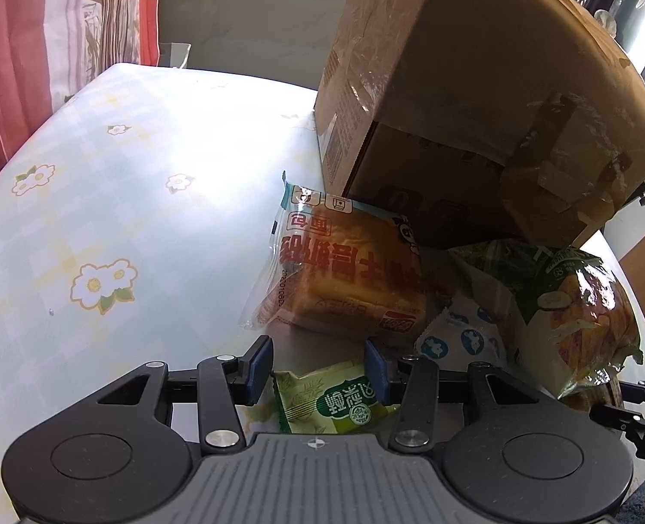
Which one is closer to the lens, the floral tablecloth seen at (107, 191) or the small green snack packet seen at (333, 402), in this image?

the small green snack packet

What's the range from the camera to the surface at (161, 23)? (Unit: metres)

0.941 metres

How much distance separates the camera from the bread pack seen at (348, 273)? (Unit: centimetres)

16.8 centimetres

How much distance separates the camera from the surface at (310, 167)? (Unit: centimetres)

28.8 centimetres

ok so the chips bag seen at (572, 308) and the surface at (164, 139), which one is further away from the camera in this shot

the surface at (164, 139)

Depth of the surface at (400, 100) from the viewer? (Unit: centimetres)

15.7 centimetres

